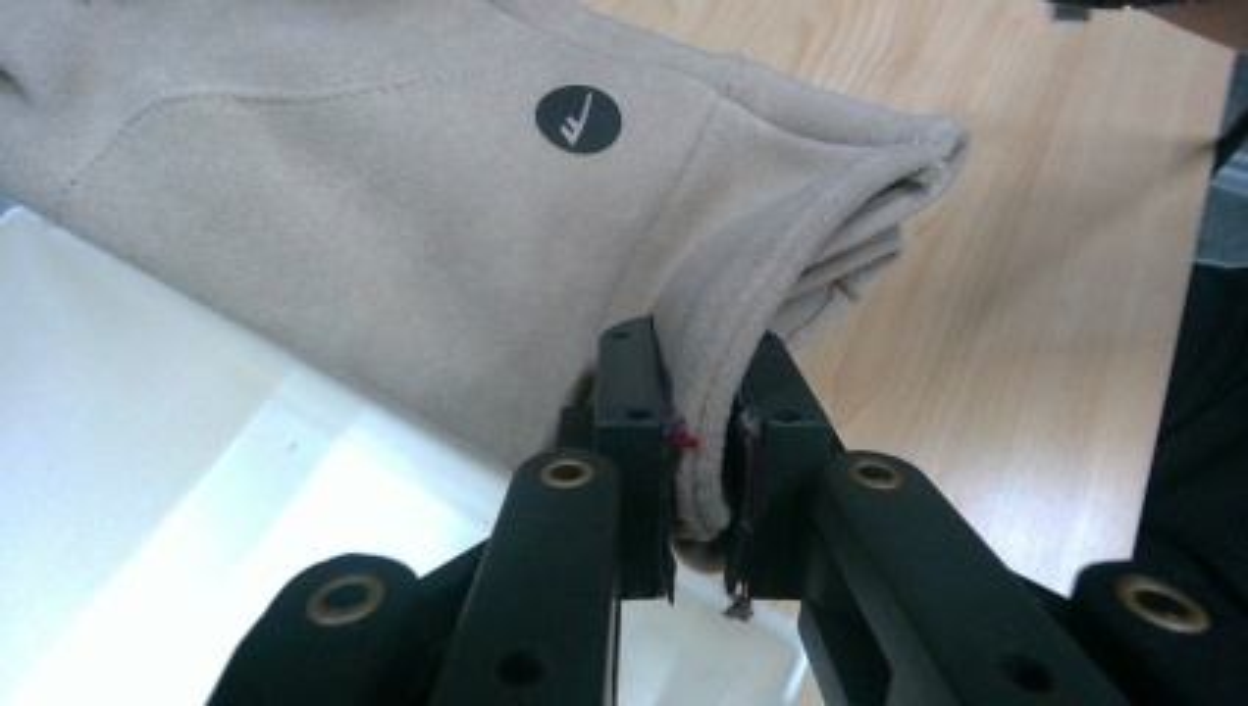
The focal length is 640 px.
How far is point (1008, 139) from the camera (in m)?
0.375
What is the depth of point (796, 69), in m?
0.423
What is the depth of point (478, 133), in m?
0.188
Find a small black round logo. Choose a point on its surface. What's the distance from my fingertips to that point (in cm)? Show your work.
Where the fingertips would meet: at (678, 395), depth: about 11.4 cm
Small black round logo: at (578, 110), depth: about 18.9 cm
Forward = object depth - fingertip depth = 18.9 - 11.4 = 7.5 cm
Right of the fingertips: about -2.3 cm
Down from the fingertips: about -7.9 cm
Total distance = sqrt(forward^2 + right^2 + down^2) = sqrt(7.5^2 + (-2.3)^2 + (-7.9)^2) = 11.1 cm
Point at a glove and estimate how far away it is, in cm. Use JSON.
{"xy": [540, 166], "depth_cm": 18.1}
